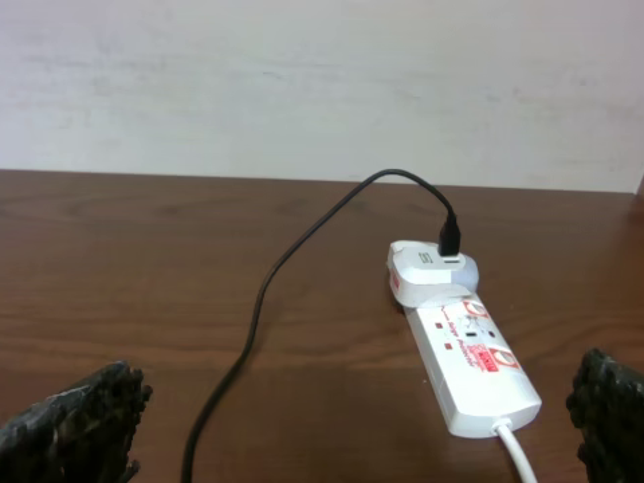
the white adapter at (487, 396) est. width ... 6.5 centimetres
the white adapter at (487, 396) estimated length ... 15.8 centimetres
